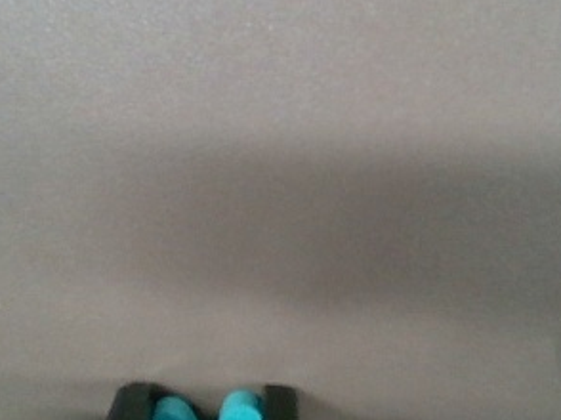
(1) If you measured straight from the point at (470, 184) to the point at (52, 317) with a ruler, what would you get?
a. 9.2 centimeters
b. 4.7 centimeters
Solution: a
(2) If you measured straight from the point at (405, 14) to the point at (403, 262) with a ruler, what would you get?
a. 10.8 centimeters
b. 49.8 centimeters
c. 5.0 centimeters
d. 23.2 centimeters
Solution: c
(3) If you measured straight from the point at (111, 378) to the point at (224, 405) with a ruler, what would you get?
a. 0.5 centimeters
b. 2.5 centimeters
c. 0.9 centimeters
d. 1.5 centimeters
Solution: b
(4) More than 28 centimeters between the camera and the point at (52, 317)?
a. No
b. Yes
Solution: a
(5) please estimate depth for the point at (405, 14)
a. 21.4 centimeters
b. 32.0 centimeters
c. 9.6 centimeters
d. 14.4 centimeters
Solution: d
